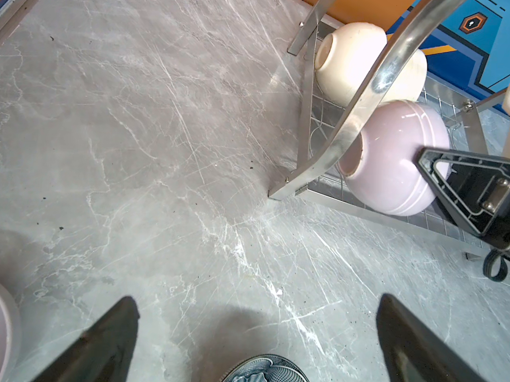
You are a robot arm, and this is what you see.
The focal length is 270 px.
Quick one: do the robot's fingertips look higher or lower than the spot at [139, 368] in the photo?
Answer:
higher
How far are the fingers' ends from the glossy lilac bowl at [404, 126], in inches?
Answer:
8.3 inches
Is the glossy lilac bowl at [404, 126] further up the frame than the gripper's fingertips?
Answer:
yes
